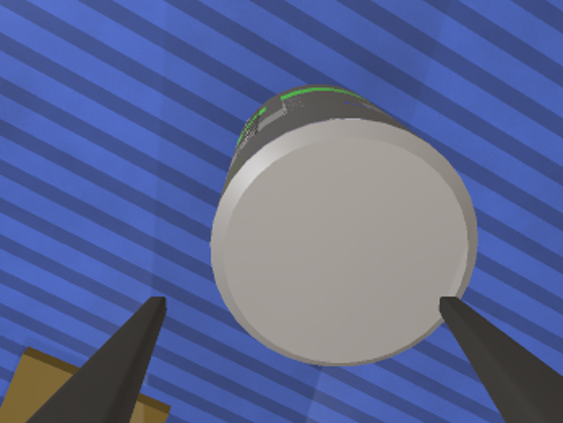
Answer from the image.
(1) please estimate depth for pixel (442, 253)
In cm, please. Answer in a sentence.
Solution: The camera is 15.0 cm from pixel (442, 253).
(2) Find the distance between pixel (281, 260) and the camera. In cm, please. Tell me briefly.
Solution: Maybe 14.9 cm.
(3) how far away is pixel (18, 119) from pixel (221, 172)
In cm, please. Answer in a sentence.
Solution: My estimate is 9.5 cm.
(4) Now find how far the can located at (339, 230) is from pixel (450, 59). In cm, please. Answer in a sentence.
Solution: That's roughly 13.1 cm.
(5) does the can located at (339, 230) sit further than 8.3 cm away from the lens
Solution: yes
(6) Which sits closer to the camera, pixel (266, 146) or pixel (221, 172), in this frame? Answer in a sentence.
Solution: Pixel (266, 146) sits closer.
